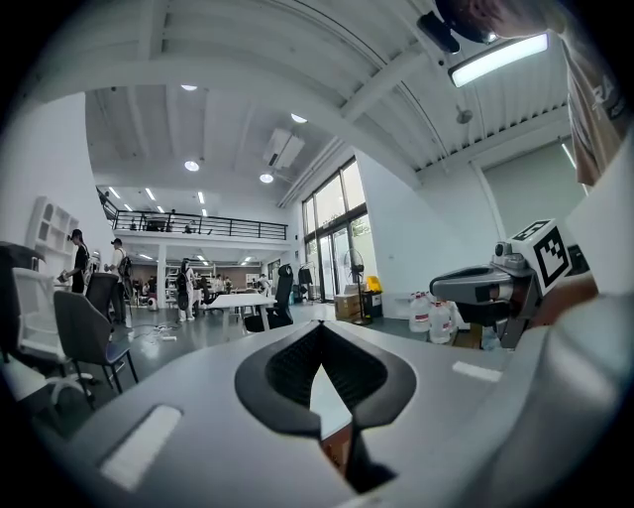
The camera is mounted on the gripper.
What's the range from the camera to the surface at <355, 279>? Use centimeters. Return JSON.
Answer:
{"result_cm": 389}
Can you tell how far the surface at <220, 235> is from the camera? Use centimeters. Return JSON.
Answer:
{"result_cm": 508}
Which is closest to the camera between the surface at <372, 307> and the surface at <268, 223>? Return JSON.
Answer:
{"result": "surface at <372, 307>"}
